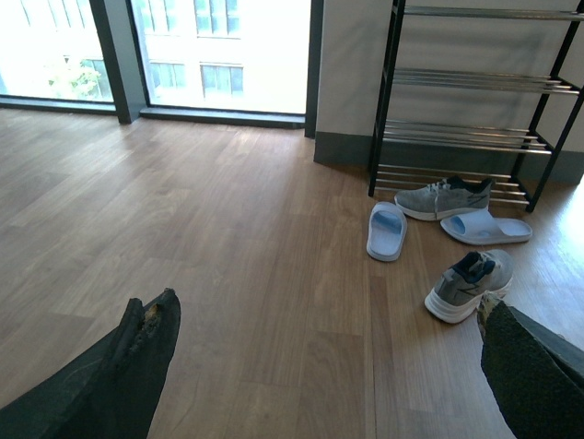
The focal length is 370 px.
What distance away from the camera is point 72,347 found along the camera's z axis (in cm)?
67.9

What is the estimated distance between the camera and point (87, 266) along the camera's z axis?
2.877ft

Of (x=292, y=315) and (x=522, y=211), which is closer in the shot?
(x=292, y=315)

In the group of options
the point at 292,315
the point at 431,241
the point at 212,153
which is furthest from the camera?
the point at 212,153

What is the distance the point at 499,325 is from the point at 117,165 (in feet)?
4.918

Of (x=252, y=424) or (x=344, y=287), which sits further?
(x=344, y=287)

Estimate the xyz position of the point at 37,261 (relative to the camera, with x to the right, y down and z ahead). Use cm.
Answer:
(-62.5, 10.3, 89.5)

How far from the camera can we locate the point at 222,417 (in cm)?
57.7

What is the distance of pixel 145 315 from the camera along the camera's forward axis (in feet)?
0.274

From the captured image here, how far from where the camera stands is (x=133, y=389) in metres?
0.075

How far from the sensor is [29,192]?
1.205 m

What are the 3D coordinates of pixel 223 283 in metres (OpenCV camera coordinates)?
(-0.153, 0.143, 0.822)

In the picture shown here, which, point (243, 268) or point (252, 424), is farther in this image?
point (243, 268)

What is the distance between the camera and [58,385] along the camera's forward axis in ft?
0.210

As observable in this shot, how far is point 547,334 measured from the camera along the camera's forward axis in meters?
0.081

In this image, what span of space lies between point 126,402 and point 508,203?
130.9cm

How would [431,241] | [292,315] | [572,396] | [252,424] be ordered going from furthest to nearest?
[431,241] → [292,315] → [252,424] → [572,396]

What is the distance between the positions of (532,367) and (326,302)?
71.0 centimetres

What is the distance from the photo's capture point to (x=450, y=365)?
2.142 feet

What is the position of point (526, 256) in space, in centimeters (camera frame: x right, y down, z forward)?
(59.6, 9.5, 92.6)

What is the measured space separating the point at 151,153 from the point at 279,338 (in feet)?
3.526

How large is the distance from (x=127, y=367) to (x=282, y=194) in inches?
43.44

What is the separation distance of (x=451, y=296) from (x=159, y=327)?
733 mm
